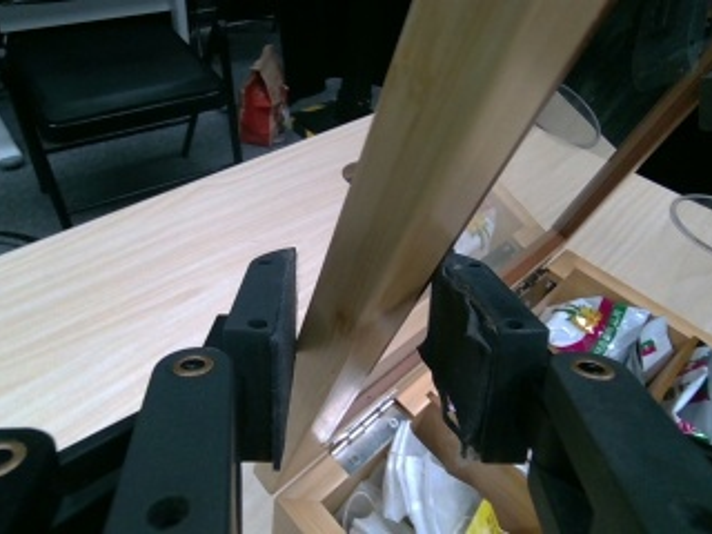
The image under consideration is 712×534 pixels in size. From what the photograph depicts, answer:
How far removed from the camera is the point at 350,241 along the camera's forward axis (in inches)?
3.21

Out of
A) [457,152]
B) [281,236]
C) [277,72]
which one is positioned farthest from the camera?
[277,72]

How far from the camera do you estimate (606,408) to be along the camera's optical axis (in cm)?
6.3

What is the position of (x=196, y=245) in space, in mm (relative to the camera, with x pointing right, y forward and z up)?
(-124, 368, 16)

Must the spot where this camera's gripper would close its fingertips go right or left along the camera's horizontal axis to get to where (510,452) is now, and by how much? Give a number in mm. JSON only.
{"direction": "right", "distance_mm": 23}

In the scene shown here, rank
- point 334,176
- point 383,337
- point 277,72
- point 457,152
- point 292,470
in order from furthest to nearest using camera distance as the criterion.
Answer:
point 277,72
point 334,176
point 292,470
point 383,337
point 457,152

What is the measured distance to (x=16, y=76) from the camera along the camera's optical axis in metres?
0.94

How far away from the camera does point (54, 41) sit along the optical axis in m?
1.07

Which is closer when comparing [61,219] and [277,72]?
[61,219]

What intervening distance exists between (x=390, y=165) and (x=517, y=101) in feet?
0.06

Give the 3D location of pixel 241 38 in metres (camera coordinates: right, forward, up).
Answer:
(-0.533, 2.203, 1.059)

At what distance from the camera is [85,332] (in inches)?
11.74

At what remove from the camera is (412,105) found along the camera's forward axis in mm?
64

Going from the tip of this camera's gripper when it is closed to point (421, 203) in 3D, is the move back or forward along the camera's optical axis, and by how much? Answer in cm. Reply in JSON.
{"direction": "back", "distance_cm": 4.4}

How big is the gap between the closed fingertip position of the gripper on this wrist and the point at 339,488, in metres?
0.10

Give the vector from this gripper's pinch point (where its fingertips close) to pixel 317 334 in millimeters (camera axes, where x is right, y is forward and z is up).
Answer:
(-10, -15, -6)

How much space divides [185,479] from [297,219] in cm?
36.6

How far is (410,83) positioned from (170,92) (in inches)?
41.59

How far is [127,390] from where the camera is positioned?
27.4cm

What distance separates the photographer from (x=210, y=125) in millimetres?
1651

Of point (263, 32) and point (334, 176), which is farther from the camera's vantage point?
point (263, 32)

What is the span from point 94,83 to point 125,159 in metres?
0.54

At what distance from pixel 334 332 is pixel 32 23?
1.90 meters

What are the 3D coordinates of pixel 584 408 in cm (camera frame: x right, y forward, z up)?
(2.9, 6.3, -1.8)

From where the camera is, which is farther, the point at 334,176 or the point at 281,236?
the point at 334,176

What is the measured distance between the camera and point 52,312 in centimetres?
30.5

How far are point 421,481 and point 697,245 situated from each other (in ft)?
0.74
